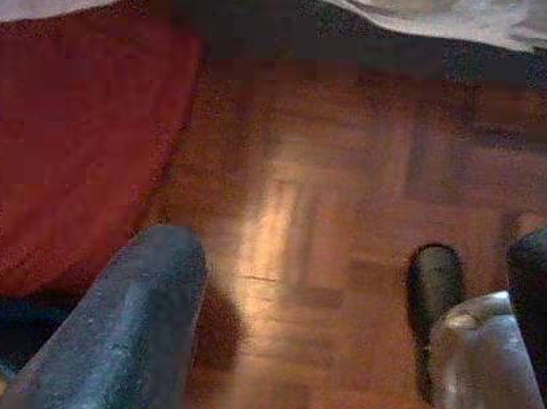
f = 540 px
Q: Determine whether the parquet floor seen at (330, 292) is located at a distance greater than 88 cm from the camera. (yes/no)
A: No.
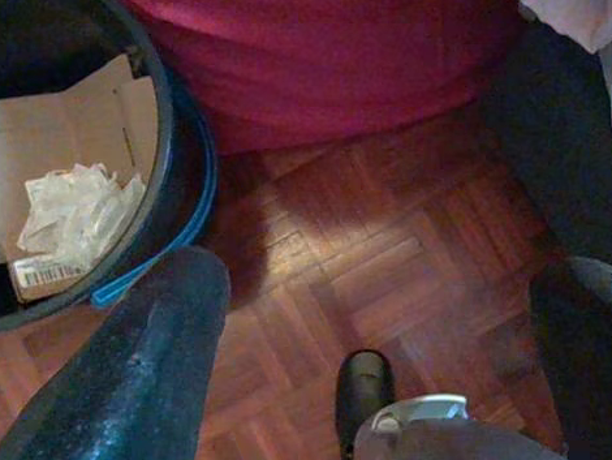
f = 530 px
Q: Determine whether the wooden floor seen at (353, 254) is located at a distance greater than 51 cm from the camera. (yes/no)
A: Yes.
